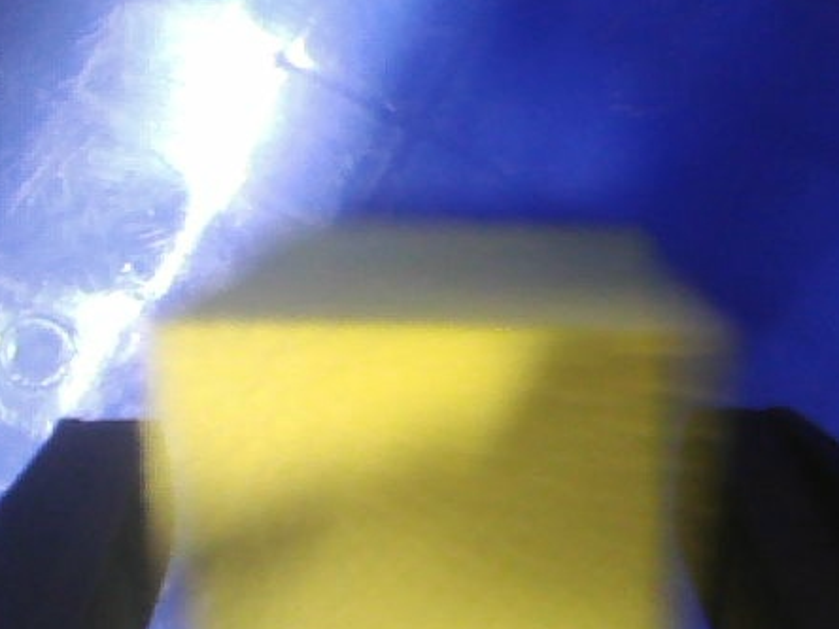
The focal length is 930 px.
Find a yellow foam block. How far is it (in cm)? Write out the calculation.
Location: (416, 429)
Endpoints: (152, 468), (667, 468)
Size in pixels = 667 − 152 = 515 px
True size ≈ 4.8 cm
Depth = focal length × true size ÷ size in pixels = 930 × 4.8 ÷ 515 = 8.7 cm
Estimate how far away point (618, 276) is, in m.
0.11
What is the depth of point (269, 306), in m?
0.09
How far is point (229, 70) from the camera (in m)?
0.14
